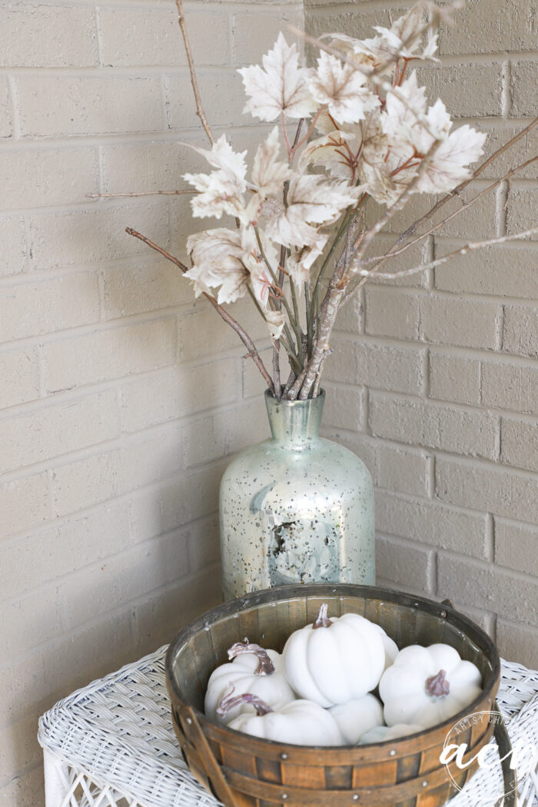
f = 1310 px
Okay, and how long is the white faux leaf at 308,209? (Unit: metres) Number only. 0.10
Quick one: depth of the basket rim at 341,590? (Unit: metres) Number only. 1.49
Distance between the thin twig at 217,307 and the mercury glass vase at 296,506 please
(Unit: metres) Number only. 0.25
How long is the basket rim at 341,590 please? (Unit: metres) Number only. 0.36
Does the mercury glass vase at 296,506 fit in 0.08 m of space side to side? no
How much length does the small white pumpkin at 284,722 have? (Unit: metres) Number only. 0.13
